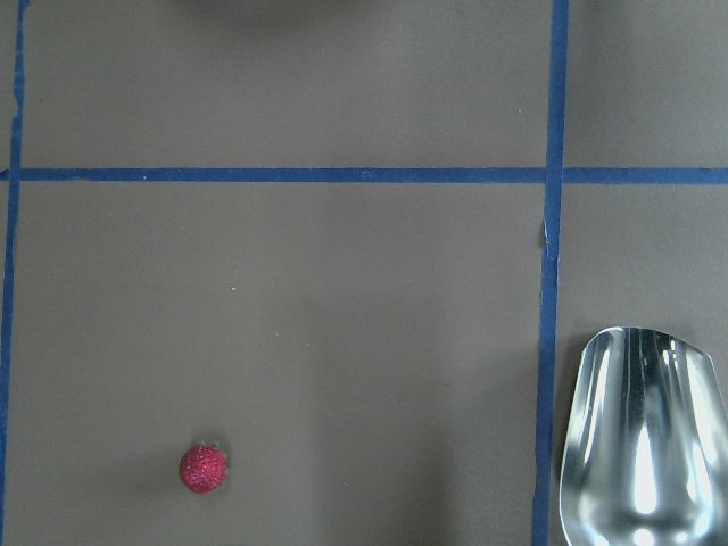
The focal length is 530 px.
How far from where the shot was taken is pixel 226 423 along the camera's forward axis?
37.4 cm

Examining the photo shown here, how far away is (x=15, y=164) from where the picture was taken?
16.07 inches

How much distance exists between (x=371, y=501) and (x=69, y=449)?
23.2 centimetres

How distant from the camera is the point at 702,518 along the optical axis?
1.005 ft

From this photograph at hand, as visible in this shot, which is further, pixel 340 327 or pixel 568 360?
pixel 340 327

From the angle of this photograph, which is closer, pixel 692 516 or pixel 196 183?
pixel 692 516

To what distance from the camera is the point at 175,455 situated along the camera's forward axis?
1.248ft

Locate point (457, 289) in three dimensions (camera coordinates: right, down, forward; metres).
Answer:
(0.061, 0.012, 0.346)

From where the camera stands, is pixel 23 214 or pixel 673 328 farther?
pixel 23 214

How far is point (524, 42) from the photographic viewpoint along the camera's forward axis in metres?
0.340

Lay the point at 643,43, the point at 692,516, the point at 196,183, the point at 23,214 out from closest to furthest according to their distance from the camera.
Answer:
the point at 692,516 → the point at 643,43 → the point at 196,183 → the point at 23,214

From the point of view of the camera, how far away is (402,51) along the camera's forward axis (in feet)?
1.163

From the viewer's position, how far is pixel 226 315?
0.375 m

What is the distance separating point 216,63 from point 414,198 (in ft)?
0.574

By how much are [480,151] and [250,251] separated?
0.172m

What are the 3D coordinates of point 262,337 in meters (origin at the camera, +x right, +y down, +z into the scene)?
(-0.073, 0.046, 0.370)

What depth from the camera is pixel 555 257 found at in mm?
335

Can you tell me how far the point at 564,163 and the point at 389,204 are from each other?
115mm

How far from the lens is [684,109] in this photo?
0.323 metres

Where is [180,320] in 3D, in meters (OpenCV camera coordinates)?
(-0.134, 0.036, 0.382)

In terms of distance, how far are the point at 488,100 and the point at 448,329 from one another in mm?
152

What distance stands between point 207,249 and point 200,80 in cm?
12.3

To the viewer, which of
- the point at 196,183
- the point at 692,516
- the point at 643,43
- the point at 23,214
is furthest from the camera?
the point at 23,214
